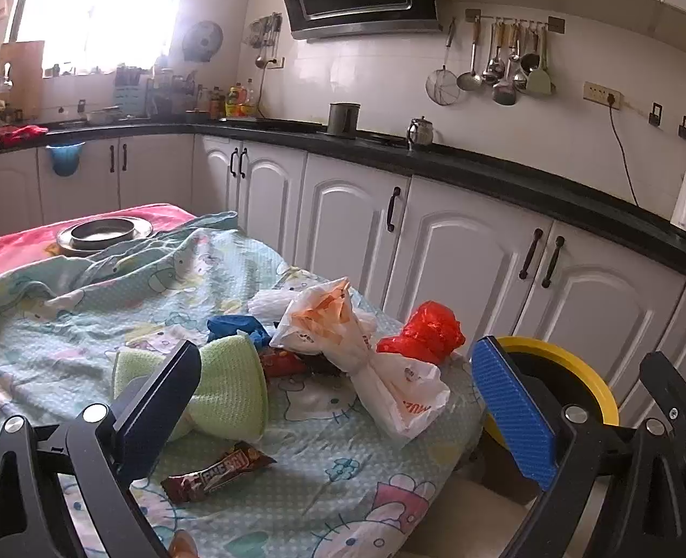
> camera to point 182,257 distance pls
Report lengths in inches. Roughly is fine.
~19 in
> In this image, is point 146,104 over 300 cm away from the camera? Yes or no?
no
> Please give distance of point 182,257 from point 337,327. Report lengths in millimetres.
~316 mm
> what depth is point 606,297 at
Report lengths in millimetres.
~598 mm
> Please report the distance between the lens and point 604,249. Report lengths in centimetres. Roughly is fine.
~58 cm
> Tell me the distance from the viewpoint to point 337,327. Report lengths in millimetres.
~280 mm
